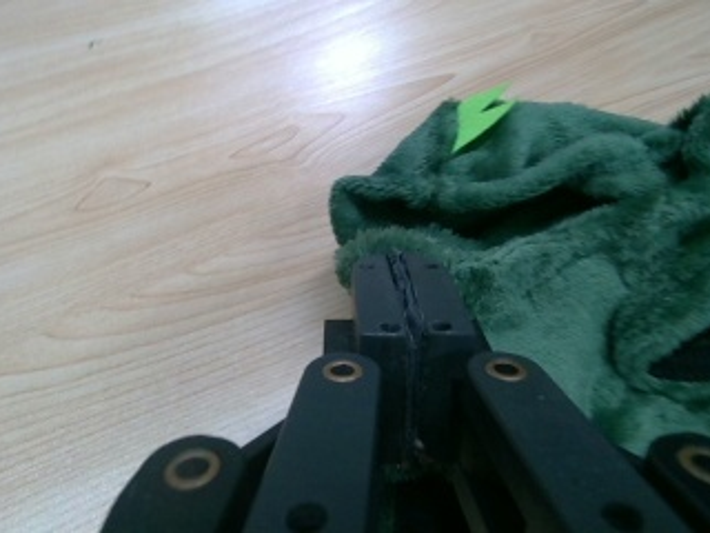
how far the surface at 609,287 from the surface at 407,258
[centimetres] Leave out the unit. 6.1
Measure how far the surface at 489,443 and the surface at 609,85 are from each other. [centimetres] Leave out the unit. 27.9
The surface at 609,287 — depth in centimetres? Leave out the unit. 13.0
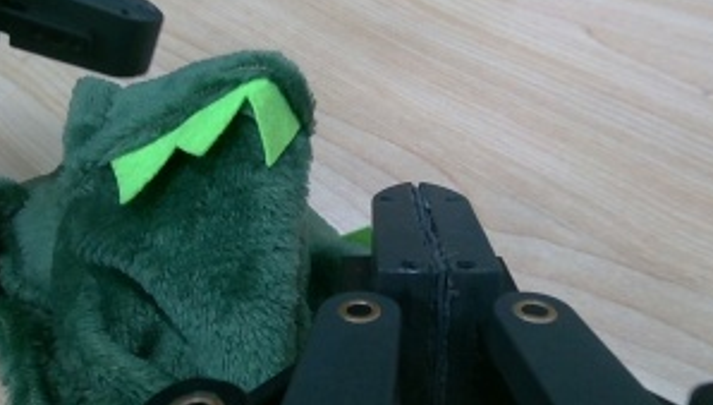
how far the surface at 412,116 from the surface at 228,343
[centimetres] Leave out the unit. 15.1
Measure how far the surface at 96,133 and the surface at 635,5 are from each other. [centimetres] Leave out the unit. 22.6
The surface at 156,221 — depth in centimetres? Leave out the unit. 10.5
